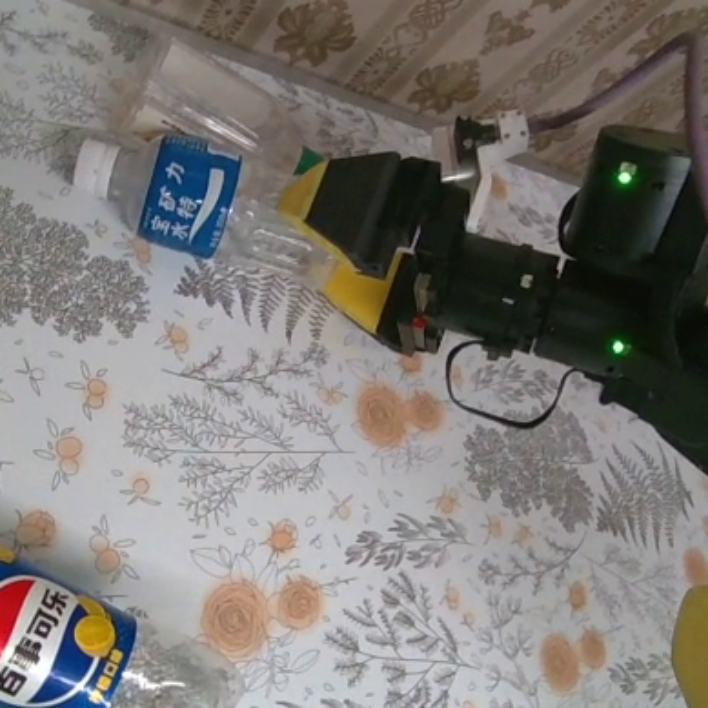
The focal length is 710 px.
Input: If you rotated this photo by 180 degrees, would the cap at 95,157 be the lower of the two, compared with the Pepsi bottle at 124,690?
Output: yes
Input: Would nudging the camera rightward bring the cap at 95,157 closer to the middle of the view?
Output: no
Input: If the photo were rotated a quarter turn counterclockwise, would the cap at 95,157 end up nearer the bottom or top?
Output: bottom
